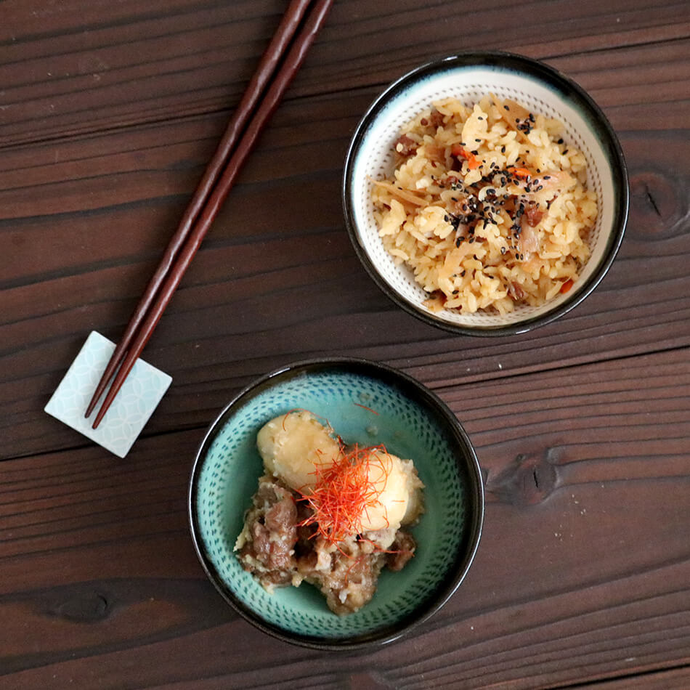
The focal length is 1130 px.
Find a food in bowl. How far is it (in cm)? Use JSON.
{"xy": [487, 206], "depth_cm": 48.4}
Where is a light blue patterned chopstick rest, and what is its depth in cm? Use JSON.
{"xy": [123, 404], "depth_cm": 51.8}
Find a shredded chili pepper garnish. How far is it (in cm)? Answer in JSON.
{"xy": [346, 492], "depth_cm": 46.7}
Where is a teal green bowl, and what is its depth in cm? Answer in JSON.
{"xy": [359, 422], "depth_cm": 50.5}
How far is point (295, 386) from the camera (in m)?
0.486
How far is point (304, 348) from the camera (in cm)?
52.1
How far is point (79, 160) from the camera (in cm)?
52.7
